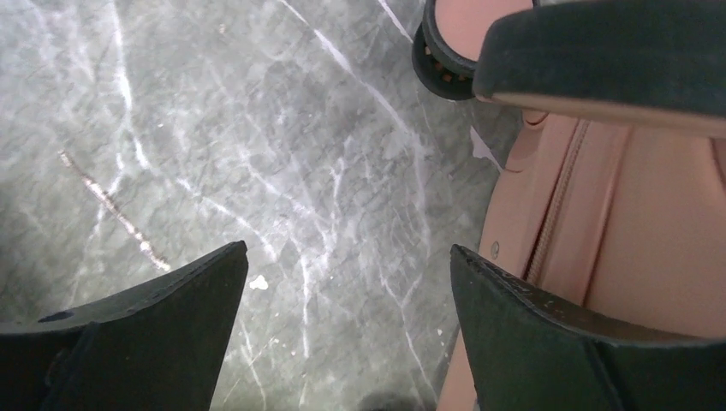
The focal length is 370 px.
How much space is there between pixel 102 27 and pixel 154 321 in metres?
0.224

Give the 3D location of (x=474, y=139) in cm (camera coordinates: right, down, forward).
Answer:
(7.2, -4.3, 23.6)

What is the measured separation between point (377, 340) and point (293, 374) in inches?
2.84

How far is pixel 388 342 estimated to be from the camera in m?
0.276

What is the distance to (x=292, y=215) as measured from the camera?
9.91 inches

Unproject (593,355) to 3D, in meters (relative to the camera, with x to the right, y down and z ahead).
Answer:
(0.037, 0.023, 0.058)

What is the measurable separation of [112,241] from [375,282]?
18.9cm

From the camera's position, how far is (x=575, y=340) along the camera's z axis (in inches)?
2.46

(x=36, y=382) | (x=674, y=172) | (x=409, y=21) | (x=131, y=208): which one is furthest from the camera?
(x=131, y=208)

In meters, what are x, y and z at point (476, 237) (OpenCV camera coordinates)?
(0.078, 0.020, 0.253)

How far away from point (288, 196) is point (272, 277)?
0.202 ft

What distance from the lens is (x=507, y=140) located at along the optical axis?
0.772 ft

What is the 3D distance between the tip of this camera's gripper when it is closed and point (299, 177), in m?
0.109

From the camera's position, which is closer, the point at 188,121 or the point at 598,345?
the point at 598,345

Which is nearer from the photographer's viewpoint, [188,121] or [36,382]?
[36,382]

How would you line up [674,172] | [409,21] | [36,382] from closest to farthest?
[36,382]
[674,172]
[409,21]

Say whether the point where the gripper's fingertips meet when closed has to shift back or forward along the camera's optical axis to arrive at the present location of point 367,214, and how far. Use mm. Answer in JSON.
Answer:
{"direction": "forward", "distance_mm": 101}

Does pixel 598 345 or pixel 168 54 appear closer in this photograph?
pixel 598 345

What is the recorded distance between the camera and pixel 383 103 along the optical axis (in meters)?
0.231

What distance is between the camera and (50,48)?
0.743 feet

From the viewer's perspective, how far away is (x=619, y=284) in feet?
0.334

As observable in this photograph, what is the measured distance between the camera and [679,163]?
9.3 centimetres

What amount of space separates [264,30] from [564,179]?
0.189 m

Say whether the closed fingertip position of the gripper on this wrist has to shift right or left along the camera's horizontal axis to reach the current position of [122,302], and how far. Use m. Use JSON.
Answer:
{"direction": "left", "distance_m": 0.050}

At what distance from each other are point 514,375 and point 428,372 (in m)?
0.213

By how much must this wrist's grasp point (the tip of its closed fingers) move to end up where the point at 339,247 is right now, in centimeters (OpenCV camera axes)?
(-1.0, 1.0, 10.8)

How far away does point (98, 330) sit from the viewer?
0.066 meters
